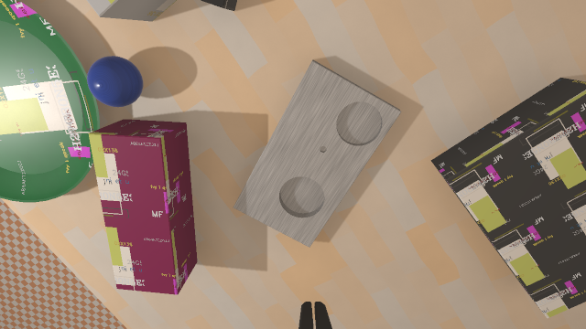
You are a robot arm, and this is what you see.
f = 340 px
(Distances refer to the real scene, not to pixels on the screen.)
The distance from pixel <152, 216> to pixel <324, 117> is 6.3 inches.
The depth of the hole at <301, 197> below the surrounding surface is 0.3 inches.
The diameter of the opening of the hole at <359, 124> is 1.4 inches.
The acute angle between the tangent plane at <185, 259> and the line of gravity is 0 deg.
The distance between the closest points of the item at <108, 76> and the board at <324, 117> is 4.3 inches.
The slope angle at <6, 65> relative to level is 0 deg.
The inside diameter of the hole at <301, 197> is 1.6 inches.
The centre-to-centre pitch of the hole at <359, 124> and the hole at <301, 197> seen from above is 3.2 inches.
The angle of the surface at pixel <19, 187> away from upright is 61 deg.
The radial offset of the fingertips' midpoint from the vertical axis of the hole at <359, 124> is 1.5 inches.
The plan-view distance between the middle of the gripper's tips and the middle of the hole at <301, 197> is 1.7 inches.
